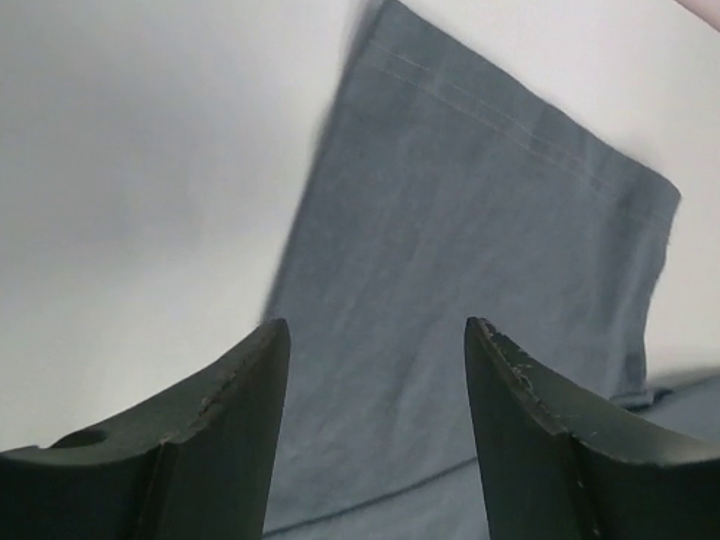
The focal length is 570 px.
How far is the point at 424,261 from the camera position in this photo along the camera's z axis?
8.42 inches

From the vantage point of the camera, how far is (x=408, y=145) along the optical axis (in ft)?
0.661

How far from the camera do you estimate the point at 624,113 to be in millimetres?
258

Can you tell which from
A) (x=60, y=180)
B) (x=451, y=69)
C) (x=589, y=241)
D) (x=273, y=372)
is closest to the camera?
(x=273, y=372)

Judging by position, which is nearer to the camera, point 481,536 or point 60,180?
point 60,180

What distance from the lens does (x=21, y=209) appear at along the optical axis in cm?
15.2

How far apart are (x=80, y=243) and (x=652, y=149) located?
254 millimetres

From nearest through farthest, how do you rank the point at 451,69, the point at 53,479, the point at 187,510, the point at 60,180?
1. the point at 53,479
2. the point at 187,510
3. the point at 60,180
4. the point at 451,69

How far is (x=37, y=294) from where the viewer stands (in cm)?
15.7

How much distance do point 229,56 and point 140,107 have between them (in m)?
0.030

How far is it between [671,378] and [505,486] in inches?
10.25

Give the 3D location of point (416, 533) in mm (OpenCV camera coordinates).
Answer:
(24, 110, 237)

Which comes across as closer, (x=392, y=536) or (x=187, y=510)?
(x=187, y=510)

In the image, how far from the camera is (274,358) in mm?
131

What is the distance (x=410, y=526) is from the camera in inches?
9.23

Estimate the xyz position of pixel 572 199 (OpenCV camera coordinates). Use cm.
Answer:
(9.3, -3.1, 24.5)

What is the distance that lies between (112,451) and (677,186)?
301 mm

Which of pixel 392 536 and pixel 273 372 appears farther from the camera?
pixel 392 536

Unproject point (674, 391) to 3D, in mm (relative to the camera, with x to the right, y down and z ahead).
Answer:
(178, 69, 314)

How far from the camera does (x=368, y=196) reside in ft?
0.648

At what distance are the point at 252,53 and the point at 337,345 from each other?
0.100m

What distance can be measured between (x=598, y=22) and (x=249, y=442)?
0.228 m

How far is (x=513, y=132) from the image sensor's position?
0.224 meters
